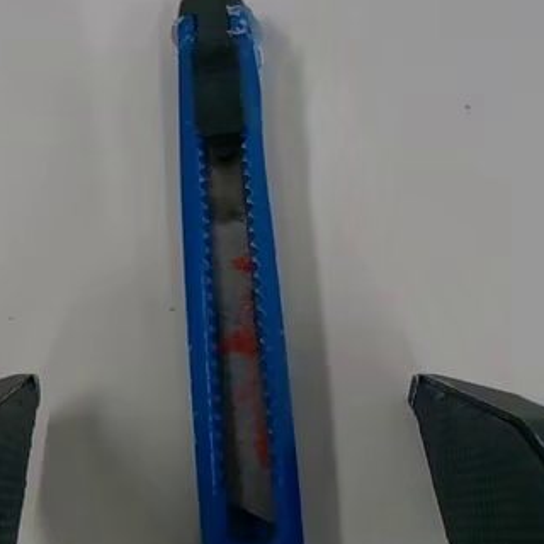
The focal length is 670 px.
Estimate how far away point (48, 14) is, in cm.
14.1
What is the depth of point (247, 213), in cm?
11.5
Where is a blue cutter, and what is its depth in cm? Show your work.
Position in the image: (247, 470)
Opposite edges: (188, 319), (281, 311)
Apparent span = sqrt((281 - 188)^2 + (319 - 311)^2) = 93 px
True span: about 1.5 cm
Distance from the camera = focal length * true span / apparent span = 670 * 1.5 / 93 = 10.8 cm
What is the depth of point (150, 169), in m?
0.12
